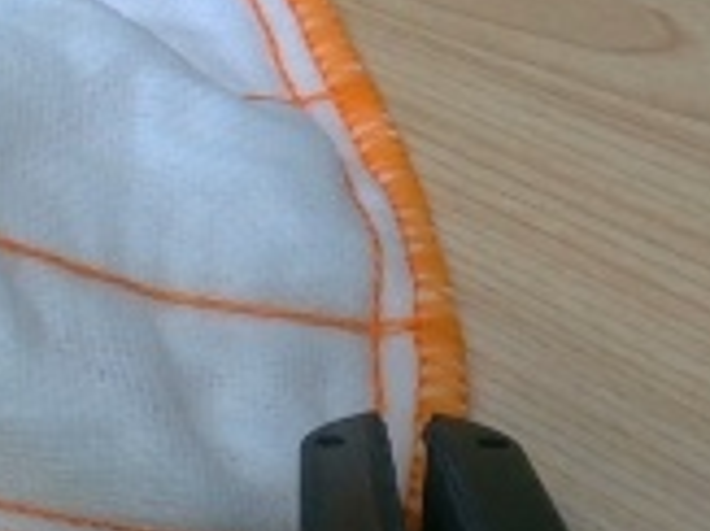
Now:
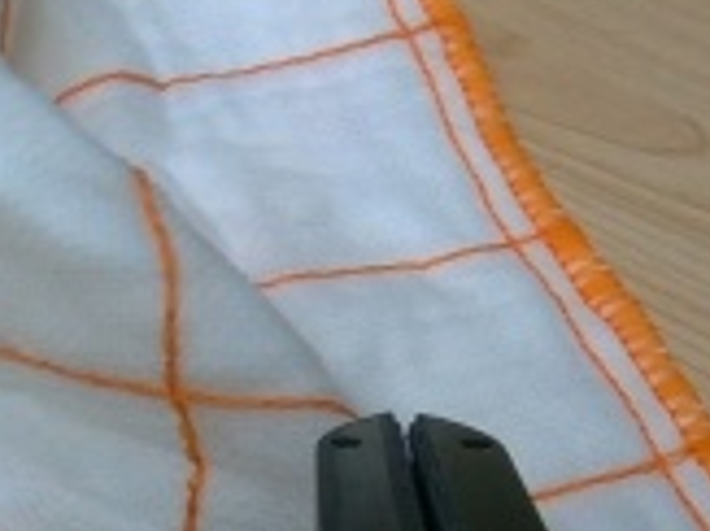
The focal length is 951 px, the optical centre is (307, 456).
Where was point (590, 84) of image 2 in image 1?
out of view
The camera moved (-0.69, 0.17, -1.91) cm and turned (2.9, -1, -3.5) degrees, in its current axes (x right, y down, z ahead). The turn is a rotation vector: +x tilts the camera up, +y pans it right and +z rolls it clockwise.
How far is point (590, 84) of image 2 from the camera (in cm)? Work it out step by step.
In image 1: out of view, so can't triangulate
Depth ≈ 18.2 cm
